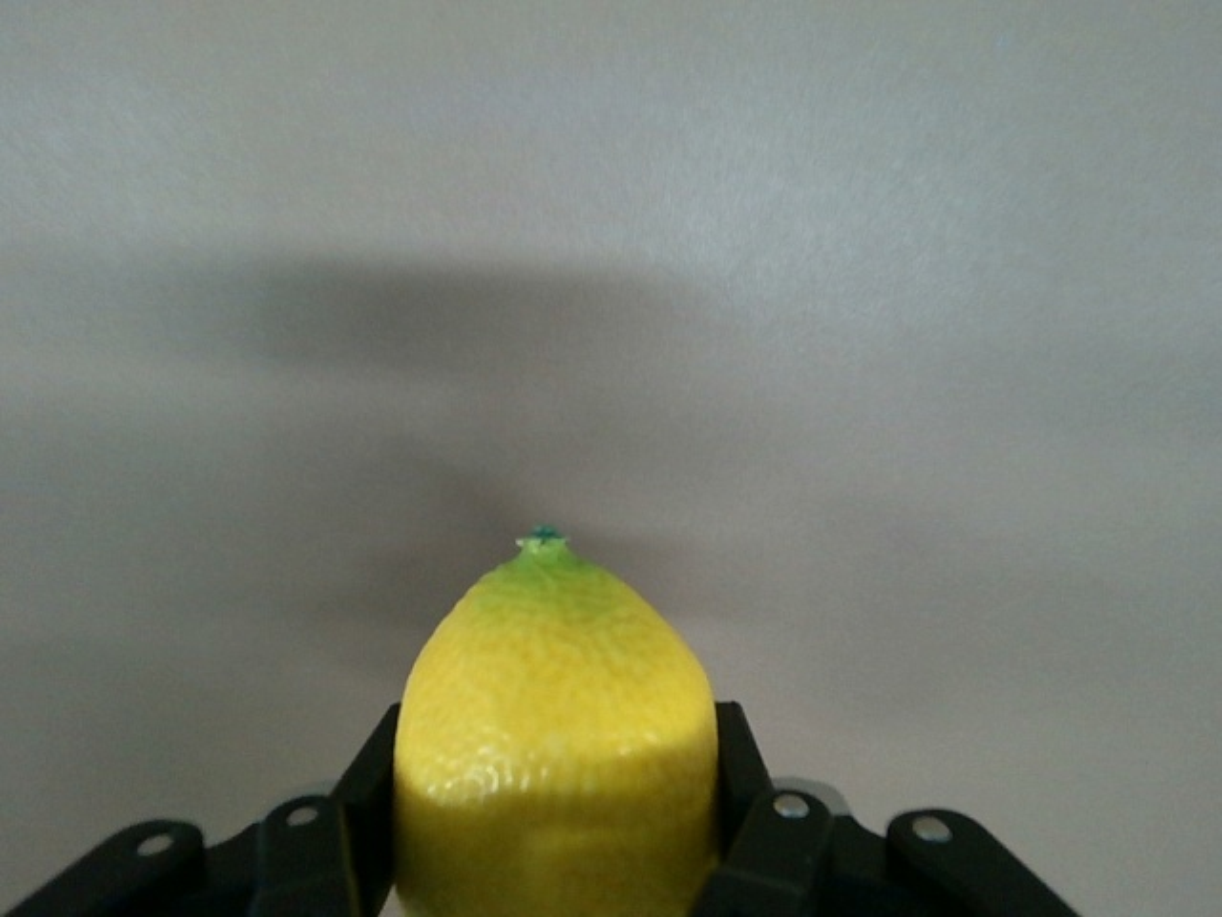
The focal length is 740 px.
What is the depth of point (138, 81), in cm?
21.4
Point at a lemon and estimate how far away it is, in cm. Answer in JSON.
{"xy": [558, 734], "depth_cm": 11.5}
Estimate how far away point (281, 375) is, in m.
0.236
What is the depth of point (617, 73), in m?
0.212
